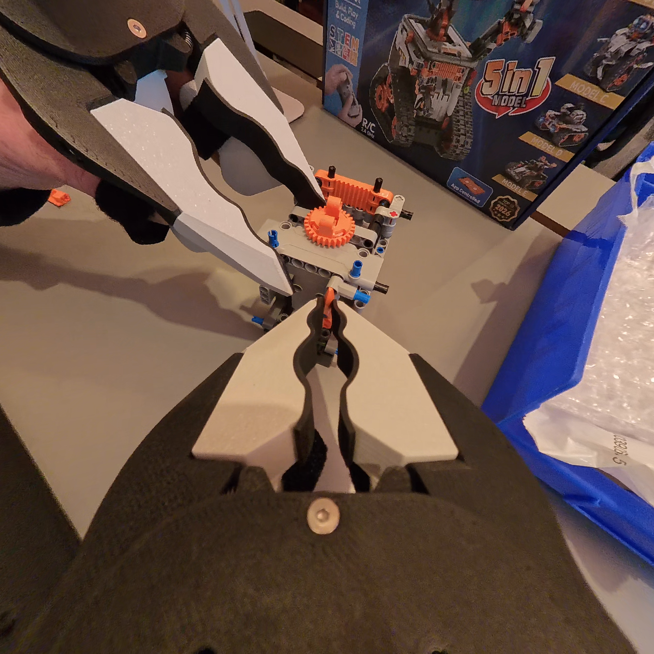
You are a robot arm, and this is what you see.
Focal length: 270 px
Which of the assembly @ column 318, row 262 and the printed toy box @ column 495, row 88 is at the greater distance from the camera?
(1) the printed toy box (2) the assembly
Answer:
(1)
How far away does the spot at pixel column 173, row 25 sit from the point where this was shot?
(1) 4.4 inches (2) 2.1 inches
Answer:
(1)
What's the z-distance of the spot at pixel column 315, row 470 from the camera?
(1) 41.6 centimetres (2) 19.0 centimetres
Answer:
(2)
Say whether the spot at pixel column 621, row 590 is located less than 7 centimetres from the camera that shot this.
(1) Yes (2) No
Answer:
(2)
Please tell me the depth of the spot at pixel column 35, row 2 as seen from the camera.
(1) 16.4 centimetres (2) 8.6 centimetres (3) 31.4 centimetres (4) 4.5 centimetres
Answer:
(2)
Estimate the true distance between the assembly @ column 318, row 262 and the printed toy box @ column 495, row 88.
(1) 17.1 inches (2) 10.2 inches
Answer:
(2)
